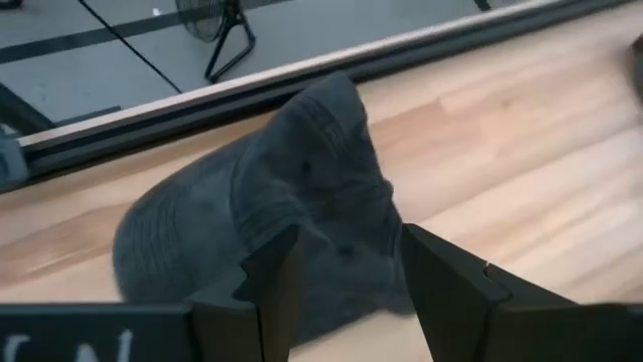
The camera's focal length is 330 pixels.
From the camera's point of view, is point (252, 87) more than 0.1 metres away?
Answer:
Yes
Give the 3D distance separating point (180, 130) and point (252, 87). Give it in m.
Answer:
0.066 metres
Depth reading at point (476, 224) in m?
Answer:
0.263 metres
Can you tell me whether point (180, 130) or point (490, 18) is closer to the camera?
Answer:
Point (180, 130)
Estimate the true distance between point (30, 233) and point (559, 64). Give it in m.
Answer:
0.485 metres
